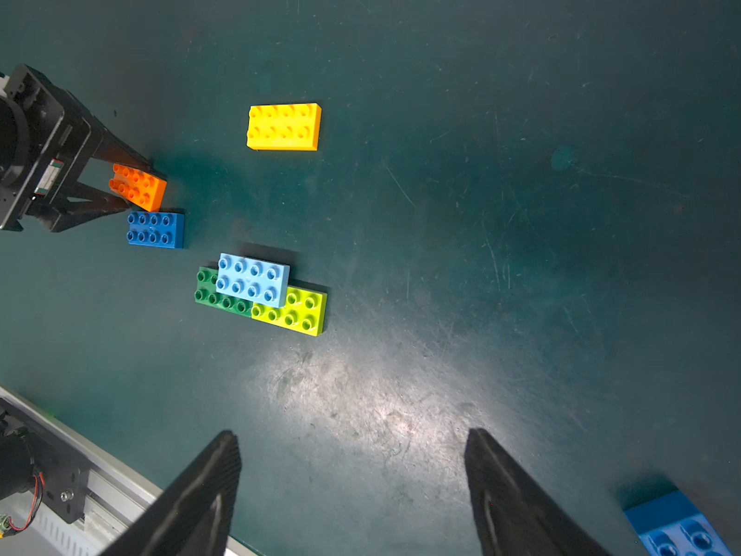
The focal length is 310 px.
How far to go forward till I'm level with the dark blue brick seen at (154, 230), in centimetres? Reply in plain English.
Looking down the gripper's axis, the fingertips are behind the dark blue brick seen at (154, 230) by 23.7 cm.
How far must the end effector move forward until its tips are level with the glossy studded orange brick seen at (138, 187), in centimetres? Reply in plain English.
The remaining forward travel before the fingers are even with the glossy studded orange brick seen at (138, 187) is 24.9 cm.
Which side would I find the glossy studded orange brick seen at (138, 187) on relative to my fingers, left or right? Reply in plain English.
For alignment with the glossy studded orange brick seen at (138, 187), the direction of travel is left.
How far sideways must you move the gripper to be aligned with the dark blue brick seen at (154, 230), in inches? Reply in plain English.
The lateral move that lines the hand up with the dark blue brick seen at (154, 230) is 7.5 in to the left.
